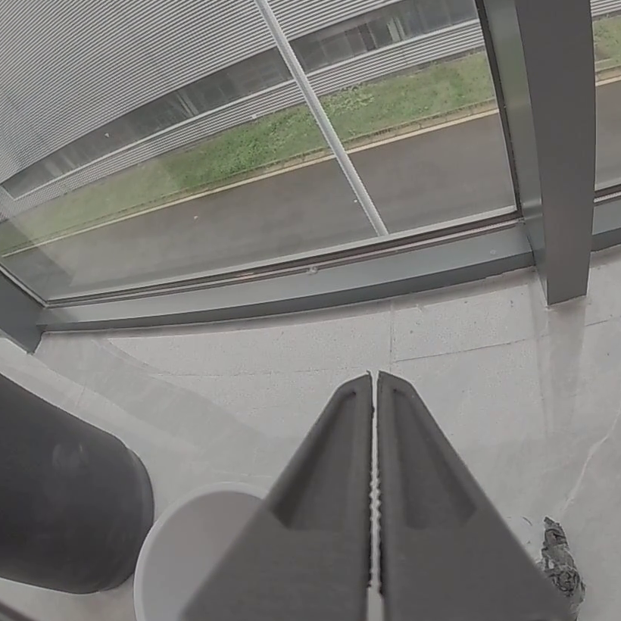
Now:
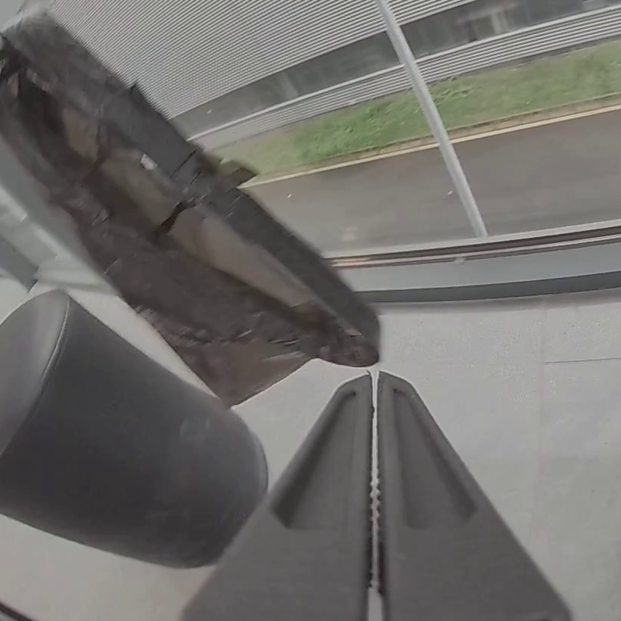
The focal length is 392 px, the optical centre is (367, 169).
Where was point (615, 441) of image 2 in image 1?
[463, 432]
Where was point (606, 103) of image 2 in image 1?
[418, 112]
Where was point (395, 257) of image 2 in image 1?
[256, 273]
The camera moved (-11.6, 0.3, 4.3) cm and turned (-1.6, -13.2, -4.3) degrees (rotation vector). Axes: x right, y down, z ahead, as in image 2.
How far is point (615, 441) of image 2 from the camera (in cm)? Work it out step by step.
Match in image 1: (463, 432)
Lens distortion: too large to triangulate
Estimated depth ≈ 40.1 cm
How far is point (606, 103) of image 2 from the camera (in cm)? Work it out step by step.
Match in image 1: (418, 112)
Lens distortion: too large to triangulate
Estimated depth ≈ 46.4 cm
